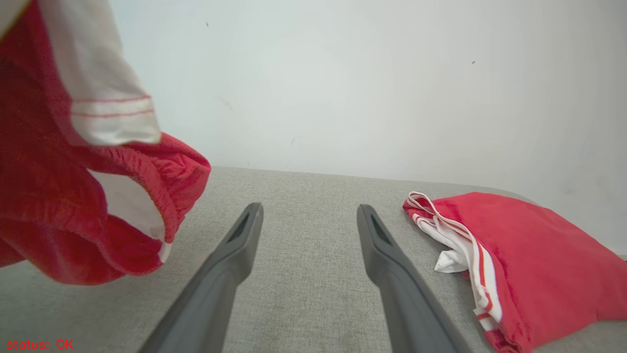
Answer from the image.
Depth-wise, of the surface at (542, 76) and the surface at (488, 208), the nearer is the surface at (488, 208).
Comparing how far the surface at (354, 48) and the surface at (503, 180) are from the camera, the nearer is the surface at (354, 48).
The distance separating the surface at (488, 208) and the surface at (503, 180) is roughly 443mm.
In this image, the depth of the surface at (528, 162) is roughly 568mm.
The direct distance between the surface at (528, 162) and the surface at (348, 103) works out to 463mm.
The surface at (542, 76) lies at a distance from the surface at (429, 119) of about 240mm.
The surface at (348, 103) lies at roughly 544mm from the camera.
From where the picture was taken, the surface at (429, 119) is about 543mm away.
